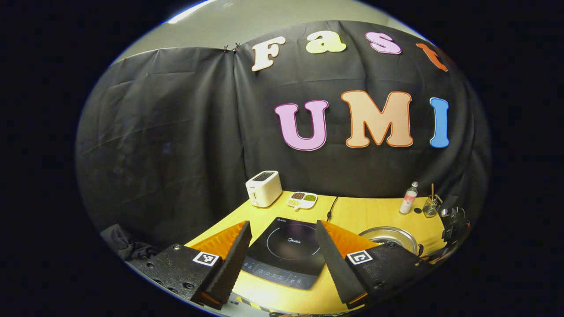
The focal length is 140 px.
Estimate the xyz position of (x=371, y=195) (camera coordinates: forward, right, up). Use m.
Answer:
(0.638, 0.487, -0.206)

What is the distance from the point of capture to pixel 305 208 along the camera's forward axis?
0.669m

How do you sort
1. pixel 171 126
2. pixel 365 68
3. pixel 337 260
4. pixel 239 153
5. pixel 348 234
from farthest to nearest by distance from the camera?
pixel 239 153, pixel 171 126, pixel 365 68, pixel 348 234, pixel 337 260

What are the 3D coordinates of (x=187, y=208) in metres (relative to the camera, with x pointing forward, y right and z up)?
(0.667, -0.571, -0.318)

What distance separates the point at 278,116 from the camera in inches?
29.03

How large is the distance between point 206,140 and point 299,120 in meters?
0.550

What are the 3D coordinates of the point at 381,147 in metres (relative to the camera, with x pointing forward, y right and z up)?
(0.537, 0.462, 0.076)

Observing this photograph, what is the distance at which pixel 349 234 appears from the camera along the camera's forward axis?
0.341ft

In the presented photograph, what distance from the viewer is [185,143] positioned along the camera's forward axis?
657 mm

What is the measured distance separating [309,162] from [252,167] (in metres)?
0.400

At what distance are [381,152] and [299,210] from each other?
51.9 centimetres

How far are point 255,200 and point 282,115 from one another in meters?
0.538

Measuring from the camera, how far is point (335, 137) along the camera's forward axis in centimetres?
63.3

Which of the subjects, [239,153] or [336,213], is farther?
[239,153]

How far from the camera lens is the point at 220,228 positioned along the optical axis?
0.556 m

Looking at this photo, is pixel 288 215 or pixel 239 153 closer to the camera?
pixel 288 215

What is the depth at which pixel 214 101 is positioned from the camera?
74.9cm

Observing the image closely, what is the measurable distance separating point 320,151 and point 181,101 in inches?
34.21

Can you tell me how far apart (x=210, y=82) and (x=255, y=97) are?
0.351 metres

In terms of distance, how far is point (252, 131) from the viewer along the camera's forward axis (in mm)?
853

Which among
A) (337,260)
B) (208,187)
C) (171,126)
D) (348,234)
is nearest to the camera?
(337,260)

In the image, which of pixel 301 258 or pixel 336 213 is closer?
pixel 301 258

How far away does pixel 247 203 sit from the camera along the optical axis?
782 mm
